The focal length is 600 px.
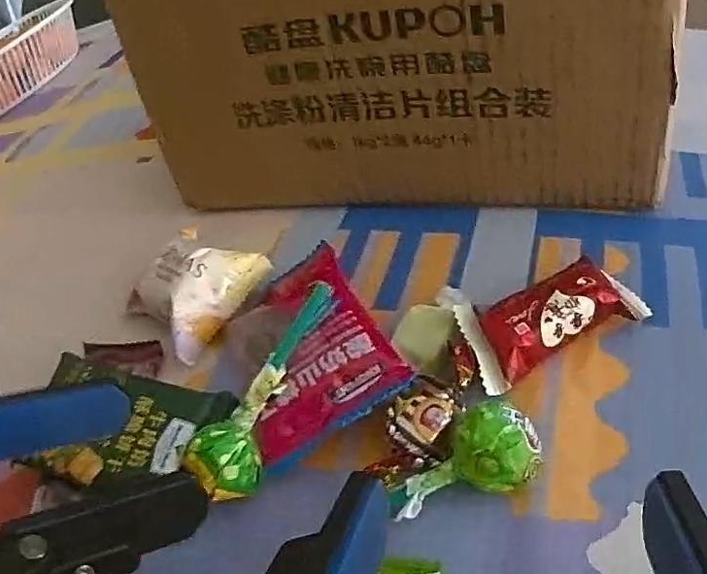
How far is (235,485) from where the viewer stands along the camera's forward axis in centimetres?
17.3

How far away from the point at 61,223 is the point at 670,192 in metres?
0.353

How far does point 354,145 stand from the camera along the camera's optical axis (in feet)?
0.820

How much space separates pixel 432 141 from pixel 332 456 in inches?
5.06

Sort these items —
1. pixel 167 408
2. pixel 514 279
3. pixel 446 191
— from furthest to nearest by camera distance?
1. pixel 446 191
2. pixel 514 279
3. pixel 167 408

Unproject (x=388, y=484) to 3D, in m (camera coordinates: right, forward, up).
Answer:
(0.009, 0.168, -0.057)

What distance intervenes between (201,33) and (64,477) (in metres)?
0.176

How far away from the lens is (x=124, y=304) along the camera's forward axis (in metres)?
0.275

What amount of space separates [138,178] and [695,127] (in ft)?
1.090

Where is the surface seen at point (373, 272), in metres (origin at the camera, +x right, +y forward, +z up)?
(0.008, 0.245, 0.006)

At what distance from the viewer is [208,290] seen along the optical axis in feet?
0.753

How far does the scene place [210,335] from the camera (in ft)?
0.771

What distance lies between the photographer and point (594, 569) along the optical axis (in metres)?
0.138

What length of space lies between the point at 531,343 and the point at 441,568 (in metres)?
0.076

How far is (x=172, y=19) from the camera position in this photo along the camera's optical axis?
226mm

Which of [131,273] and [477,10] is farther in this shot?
[131,273]

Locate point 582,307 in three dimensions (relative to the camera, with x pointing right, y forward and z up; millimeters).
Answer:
(73, 183, -6)

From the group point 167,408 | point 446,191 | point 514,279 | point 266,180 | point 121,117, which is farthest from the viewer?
point 121,117

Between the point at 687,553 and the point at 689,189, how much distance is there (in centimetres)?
20.6

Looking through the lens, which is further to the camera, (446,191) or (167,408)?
(446,191)

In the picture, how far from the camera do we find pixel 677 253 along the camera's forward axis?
8.30 inches

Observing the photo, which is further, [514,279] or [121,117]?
[121,117]

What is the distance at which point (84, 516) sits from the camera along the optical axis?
117mm
